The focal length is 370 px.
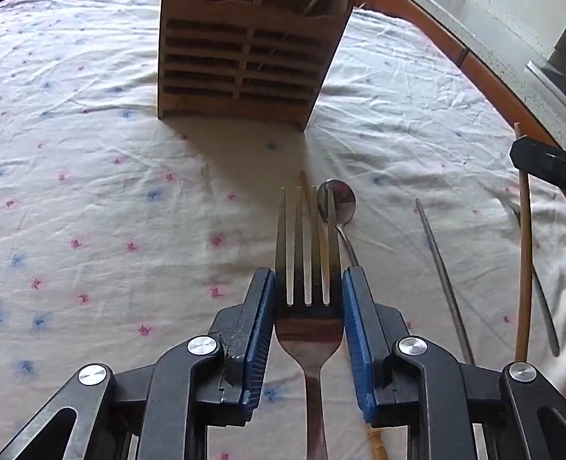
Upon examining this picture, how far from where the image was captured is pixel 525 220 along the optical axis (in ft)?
0.554

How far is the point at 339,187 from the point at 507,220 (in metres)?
0.203

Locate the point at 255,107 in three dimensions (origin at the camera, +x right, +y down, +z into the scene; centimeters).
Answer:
(-2.5, -10.8, 31.5)

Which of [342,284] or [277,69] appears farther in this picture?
[277,69]

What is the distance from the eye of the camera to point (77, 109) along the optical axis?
282mm

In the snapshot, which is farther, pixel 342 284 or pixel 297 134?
pixel 297 134

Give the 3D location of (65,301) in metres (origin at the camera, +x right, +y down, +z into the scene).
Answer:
(-0.132, 0.047, 0.194)

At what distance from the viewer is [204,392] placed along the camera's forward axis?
7.3 cm

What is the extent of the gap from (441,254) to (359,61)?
12.07 inches

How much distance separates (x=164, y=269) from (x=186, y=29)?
175 millimetres

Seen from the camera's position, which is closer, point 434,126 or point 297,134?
point 297,134

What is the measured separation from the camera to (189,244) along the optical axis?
0.788 ft

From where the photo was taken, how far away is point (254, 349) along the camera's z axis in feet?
0.279

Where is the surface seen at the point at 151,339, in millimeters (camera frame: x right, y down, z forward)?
(-76, 65, 198)

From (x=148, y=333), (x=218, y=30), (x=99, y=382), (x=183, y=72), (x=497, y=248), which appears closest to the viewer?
(x=99, y=382)

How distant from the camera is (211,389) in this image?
74mm

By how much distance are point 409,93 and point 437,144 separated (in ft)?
0.326

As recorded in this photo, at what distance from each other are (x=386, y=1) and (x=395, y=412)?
1.006 metres

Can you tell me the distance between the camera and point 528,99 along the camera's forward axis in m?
0.487

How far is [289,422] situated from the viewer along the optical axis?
18.9 centimetres

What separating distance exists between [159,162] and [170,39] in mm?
96

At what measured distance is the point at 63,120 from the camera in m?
0.273

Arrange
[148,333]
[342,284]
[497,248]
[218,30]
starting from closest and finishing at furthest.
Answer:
[342,284]
[148,333]
[218,30]
[497,248]
